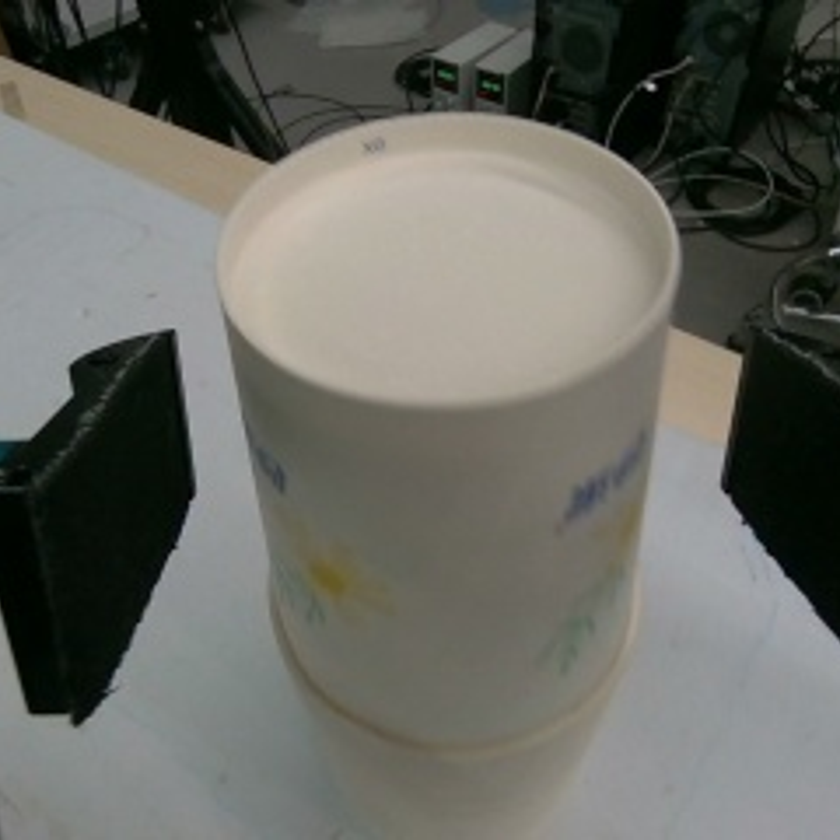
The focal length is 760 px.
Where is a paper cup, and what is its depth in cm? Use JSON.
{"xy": [446, 250], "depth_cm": 11.2}
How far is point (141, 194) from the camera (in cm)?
43.2
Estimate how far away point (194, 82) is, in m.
1.33
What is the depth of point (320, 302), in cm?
10.6
